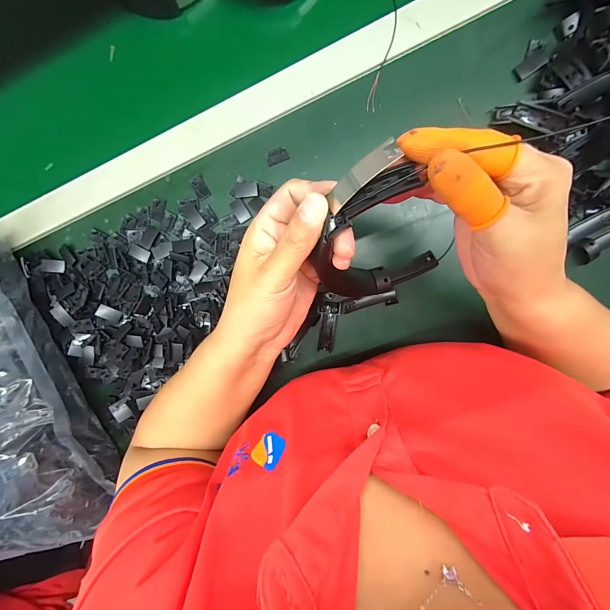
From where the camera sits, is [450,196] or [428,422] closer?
[450,196]

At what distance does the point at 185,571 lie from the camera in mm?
162

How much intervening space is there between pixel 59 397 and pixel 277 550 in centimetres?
32.8

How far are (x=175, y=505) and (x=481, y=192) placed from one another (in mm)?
279

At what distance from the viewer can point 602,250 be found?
309 millimetres

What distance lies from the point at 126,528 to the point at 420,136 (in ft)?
1.01

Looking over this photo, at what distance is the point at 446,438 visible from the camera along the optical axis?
0.19m

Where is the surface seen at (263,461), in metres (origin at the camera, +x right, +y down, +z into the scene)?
(-0.030, 0.113, 0.215)

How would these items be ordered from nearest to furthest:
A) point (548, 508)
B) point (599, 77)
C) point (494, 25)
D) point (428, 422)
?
point (548, 508) < point (428, 422) < point (599, 77) < point (494, 25)

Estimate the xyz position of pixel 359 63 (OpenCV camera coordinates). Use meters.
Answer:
(0.057, -0.254, 0.314)

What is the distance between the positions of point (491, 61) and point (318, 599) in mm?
461

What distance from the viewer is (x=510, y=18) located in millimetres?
298

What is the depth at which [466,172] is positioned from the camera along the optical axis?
155mm

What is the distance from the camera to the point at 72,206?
0.38 meters

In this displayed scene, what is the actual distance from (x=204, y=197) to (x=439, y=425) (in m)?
0.33

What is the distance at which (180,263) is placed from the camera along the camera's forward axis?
35.2cm

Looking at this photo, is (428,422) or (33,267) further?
(33,267)

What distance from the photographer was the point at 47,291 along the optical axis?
366 millimetres

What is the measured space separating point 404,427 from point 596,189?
1.002 ft

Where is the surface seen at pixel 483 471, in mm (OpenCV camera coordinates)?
(102, 95, 171)

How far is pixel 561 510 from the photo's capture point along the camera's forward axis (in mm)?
146

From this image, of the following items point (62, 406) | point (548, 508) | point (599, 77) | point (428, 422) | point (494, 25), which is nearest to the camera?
point (548, 508)

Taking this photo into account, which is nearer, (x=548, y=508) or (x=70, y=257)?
(x=548, y=508)
